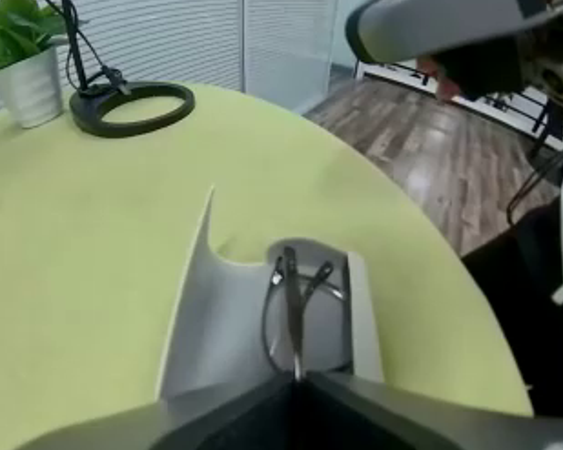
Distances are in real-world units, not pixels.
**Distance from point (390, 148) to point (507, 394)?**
About 178.5 cm

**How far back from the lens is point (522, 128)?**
About 228.8 cm

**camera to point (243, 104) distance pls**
About 35.3 cm

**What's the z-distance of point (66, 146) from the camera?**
About 27.3 cm

